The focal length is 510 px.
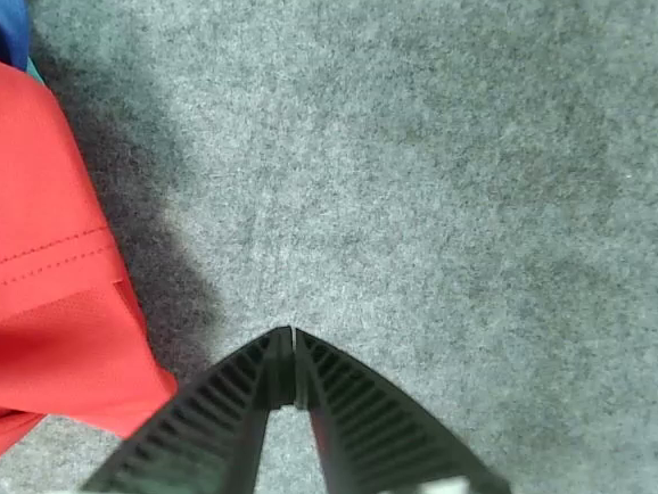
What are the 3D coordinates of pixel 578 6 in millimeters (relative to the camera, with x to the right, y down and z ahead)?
(92, -89, 193)

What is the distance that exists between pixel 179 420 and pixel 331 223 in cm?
13.0

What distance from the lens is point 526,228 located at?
0.713 ft

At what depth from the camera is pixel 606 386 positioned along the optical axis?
0.24m

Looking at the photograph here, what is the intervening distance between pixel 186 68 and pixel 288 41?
4.0cm

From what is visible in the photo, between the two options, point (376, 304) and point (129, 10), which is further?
point (376, 304)

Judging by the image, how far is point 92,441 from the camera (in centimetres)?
24.2

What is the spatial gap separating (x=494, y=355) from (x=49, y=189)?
0.623ft

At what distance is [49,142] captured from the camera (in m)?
0.15

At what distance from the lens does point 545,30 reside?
0.20m

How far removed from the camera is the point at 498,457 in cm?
25.0

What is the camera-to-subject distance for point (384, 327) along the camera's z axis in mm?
228

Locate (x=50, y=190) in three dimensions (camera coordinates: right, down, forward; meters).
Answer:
(-0.082, -0.017, 0.151)

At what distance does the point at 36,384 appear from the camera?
0.17m

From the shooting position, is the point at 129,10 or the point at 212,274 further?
the point at 212,274

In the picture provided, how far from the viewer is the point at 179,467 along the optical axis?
3.27 inches

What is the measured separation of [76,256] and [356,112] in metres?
0.11

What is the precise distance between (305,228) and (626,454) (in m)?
0.19

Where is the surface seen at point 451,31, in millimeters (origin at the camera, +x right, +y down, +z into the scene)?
(46, -80, 195)

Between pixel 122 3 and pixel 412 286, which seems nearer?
pixel 122 3
